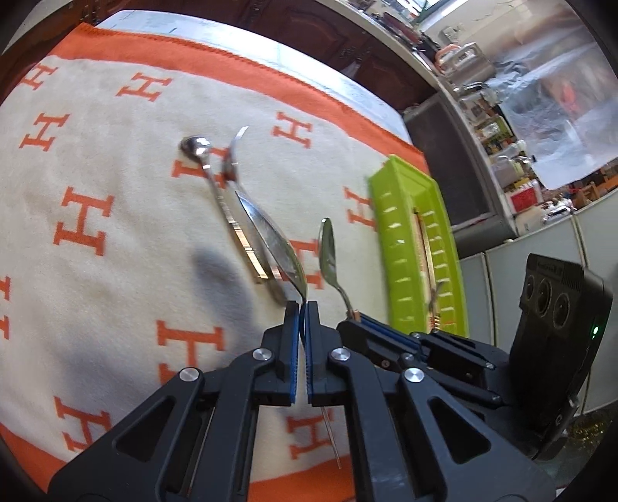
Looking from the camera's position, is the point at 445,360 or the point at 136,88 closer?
the point at 445,360

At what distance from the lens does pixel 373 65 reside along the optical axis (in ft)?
2.174

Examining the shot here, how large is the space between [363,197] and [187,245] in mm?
194

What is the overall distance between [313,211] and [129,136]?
175mm

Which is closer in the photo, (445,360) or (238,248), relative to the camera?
(445,360)

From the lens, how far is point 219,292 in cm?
14.7

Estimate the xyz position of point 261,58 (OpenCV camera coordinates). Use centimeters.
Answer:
(-6.1, -26.8, 26.6)

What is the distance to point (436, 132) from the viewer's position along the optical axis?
714 mm

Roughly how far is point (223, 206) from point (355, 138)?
21.8cm

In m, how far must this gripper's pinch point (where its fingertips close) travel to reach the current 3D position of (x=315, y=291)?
0.058

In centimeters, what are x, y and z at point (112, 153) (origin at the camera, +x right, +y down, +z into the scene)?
(-14.4, -6.7, 12.7)

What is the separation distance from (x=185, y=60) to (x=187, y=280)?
24.7 centimetres

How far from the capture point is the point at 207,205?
161mm

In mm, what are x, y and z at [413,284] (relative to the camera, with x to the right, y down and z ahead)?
(106, 40, 209)

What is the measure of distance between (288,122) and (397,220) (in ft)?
0.518

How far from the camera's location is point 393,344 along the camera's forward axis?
11.8 cm

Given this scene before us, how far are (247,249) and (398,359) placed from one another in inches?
4.79

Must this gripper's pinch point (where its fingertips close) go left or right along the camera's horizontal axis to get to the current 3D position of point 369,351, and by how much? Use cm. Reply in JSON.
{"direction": "right", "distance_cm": 3.6}

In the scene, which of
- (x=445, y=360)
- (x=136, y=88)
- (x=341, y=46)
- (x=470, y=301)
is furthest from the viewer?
(x=341, y=46)

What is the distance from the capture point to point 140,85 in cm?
15.1

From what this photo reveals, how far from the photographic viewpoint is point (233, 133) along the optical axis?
0.633 feet

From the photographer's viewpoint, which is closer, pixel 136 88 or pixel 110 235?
pixel 110 235

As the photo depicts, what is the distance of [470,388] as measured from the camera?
0.076 metres

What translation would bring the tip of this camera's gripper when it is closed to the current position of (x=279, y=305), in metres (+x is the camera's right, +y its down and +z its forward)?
(-0.017, 0.010, 0.037)

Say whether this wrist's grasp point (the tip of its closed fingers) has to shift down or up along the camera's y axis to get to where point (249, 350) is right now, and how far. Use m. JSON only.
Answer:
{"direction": "down", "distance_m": 0.037}

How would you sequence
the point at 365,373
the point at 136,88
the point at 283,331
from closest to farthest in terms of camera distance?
the point at 365,373 → the point at 283,331 → the point at 136,88

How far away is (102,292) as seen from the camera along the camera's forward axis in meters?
0.104
